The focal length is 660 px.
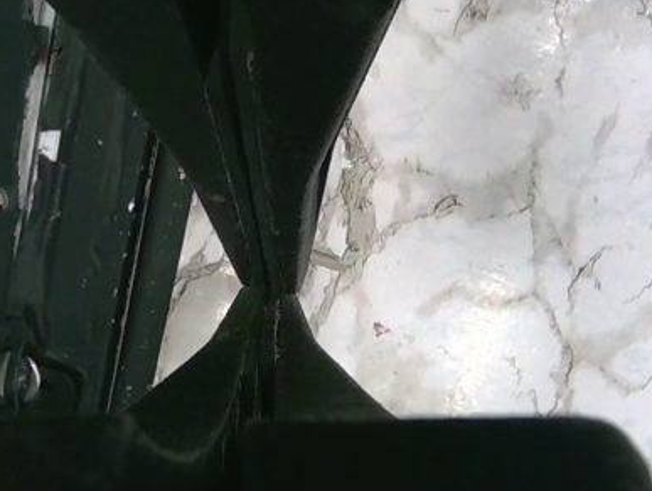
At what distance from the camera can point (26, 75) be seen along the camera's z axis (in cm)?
33.3

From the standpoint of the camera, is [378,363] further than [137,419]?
Yes

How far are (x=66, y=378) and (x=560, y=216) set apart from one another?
0.269 metres

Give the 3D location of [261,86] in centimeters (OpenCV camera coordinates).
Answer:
(-0.7, -1.8, 7.6)

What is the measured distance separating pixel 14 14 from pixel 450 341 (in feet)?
0.907

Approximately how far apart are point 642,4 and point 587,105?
4.9cm

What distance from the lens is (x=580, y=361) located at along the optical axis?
319mm

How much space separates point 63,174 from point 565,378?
0.272 m

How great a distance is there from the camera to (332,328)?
334 mm

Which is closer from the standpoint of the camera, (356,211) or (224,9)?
(224,9)

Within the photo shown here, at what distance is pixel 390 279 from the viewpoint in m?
0.326

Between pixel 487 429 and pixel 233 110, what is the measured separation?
0.194 ft

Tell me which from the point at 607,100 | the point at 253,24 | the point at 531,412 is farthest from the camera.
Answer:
the point at 531,412

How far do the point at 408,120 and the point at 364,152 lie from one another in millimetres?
25

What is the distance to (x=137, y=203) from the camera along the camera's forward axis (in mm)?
341

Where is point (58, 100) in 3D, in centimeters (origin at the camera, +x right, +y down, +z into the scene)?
(-14.0, -7.5, 33.4)

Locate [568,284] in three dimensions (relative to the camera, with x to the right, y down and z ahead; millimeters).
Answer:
(113, 18, 314)

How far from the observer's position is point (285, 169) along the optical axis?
0.091 m

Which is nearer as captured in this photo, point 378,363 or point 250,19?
point 250,19

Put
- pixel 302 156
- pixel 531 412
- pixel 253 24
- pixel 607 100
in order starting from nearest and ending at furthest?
pixel 253 24, pixel 302 156, pixel 607 100, pixel 531 412

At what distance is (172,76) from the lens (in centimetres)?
7.5

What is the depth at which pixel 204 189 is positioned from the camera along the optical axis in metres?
0.097

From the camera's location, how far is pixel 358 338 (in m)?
0.333
